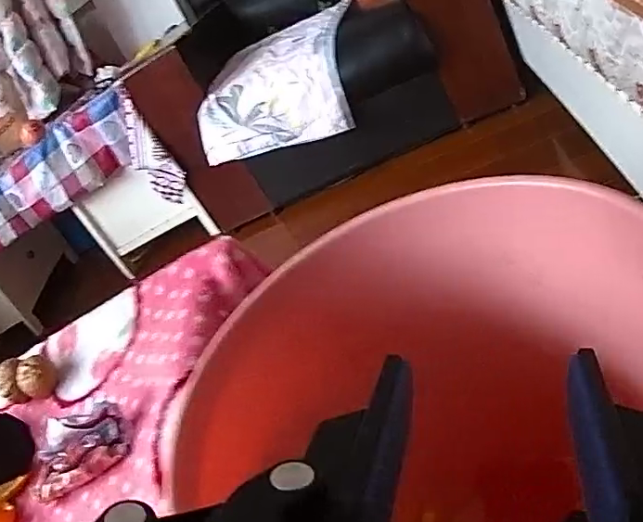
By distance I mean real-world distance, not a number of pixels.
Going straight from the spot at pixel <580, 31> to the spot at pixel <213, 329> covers 65.7 cm.
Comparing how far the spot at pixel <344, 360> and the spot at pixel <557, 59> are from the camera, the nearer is the spot at pixel <344, 360>.
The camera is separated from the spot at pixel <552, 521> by 32.1 cm.
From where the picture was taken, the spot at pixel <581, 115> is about 95.0 cm away.
